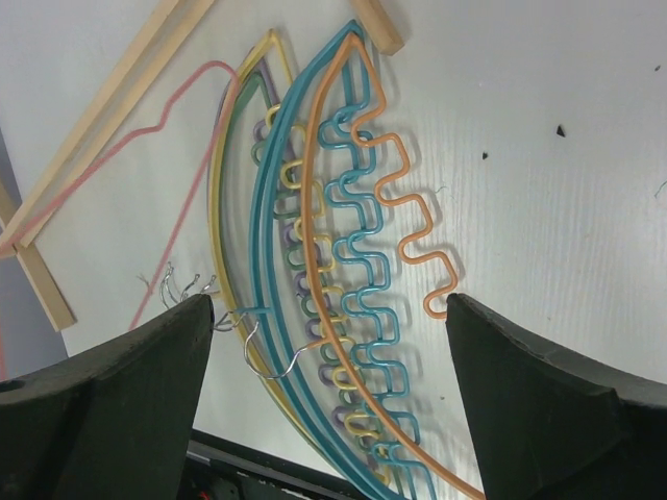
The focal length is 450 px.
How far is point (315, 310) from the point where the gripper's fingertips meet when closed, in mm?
276

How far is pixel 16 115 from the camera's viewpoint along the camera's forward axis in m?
0.576

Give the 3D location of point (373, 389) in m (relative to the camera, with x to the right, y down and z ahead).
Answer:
(0.037, 0.128, 0.415)

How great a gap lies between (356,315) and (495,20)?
9.46 inches

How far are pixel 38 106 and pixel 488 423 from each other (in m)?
0.632

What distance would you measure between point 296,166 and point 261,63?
0.291ft

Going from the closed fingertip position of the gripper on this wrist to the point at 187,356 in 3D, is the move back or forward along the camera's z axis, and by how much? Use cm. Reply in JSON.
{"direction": "back", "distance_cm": 2.7}

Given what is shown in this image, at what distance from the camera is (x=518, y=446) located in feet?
0.304

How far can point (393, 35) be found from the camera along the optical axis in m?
0.305

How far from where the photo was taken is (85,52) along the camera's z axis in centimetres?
47.7

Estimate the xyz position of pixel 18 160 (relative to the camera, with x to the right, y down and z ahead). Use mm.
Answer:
(-426, -120, 603)

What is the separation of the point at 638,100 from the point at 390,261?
194mm

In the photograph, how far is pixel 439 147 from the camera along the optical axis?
0.324 m

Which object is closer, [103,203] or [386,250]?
[386,250]

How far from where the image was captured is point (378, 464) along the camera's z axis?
0.428 metres

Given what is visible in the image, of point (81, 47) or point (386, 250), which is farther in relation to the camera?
point (81, 47)

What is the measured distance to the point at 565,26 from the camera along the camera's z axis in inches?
10.53

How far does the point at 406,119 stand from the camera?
0.330 meters

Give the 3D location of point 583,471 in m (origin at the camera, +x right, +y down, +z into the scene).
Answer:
(0.039, 0.034, 0.069)

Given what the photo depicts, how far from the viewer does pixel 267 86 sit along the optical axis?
1.229ft

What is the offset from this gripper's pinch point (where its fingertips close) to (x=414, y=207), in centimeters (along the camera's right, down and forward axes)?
(6.4, -4.9, 19.5)

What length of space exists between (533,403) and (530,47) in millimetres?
262

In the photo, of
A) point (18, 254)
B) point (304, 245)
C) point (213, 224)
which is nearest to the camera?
point (304, 245)

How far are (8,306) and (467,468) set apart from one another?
699 millimetres

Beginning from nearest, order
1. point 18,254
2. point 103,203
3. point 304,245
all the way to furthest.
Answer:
point 304,245
point 103,203
point 18,254

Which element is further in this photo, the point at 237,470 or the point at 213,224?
the point at 237,470

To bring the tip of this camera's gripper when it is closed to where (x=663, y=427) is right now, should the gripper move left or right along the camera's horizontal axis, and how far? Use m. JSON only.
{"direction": "right", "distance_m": 0.040}
